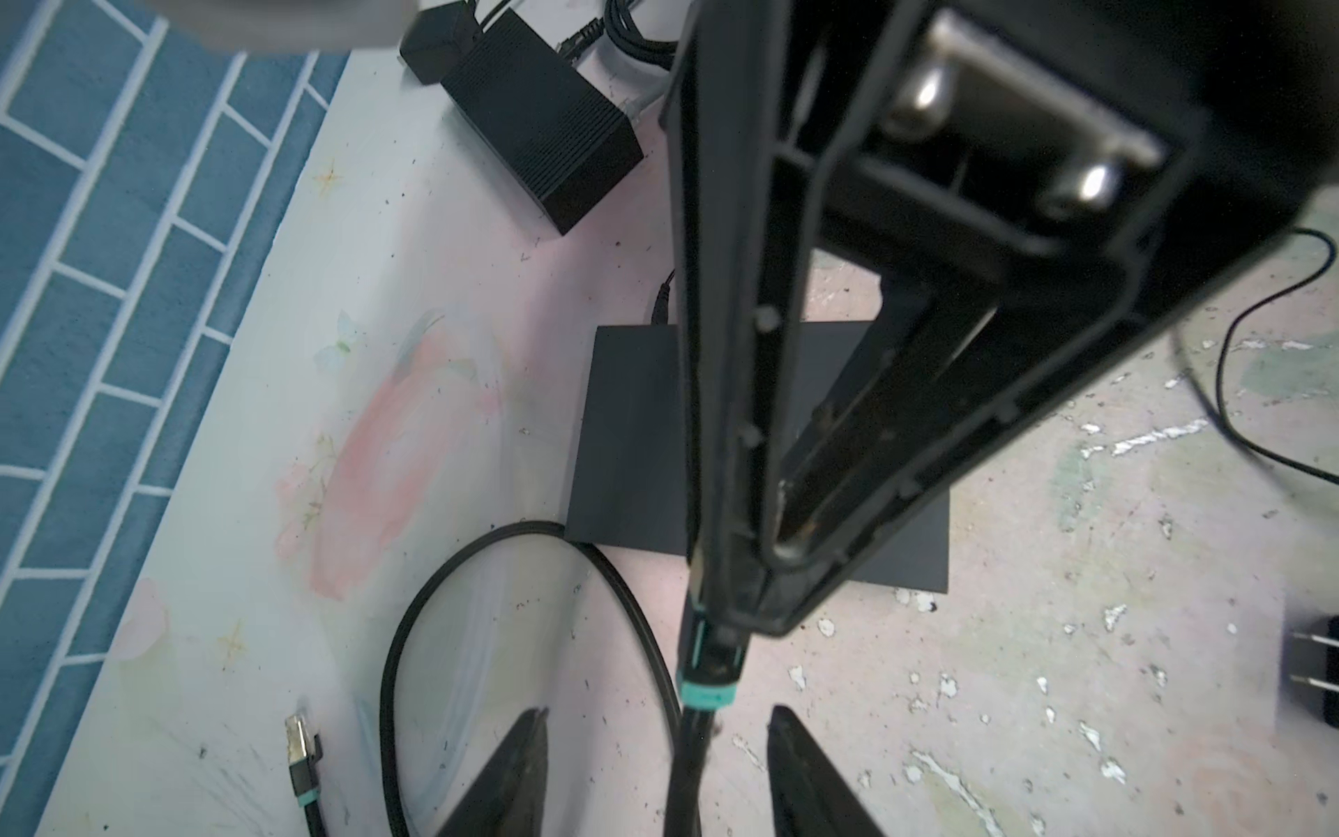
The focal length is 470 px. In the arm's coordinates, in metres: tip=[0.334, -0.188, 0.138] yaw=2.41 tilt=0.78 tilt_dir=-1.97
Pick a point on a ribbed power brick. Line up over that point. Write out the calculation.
Ribbed power brick: pixel (560, 134)
Where the gripper would land: (734, 652)
Error right in the image ≈ -0.082 m
Error up in the image ≈ 0.268 m
Image right, in the arm's axes = (cos(yaw), sin(yaw)) = (cos(2.41), sin(2.41)) = (-0.744, 0.668)
Image up, in the arm's axes = (-sin(yaw), cos(yaw)) = (-0.668, -0.744)
Move = error right × image right + error up × image up = -0.082 × (-0.744, 0.668) + 0.268 × (-0.668, -0.744) = (-0.118, -0.254) m
Goal = tip + move = (0.334, -0.188) + (-0.118, -0.254) = (0.216, -0.442) m
Length of the move = √((-0.118)² + (-0.254)²) = 0.280 m
Lined up before moving (within 0.02 m)? 0.280 ≥ 0.02, so no
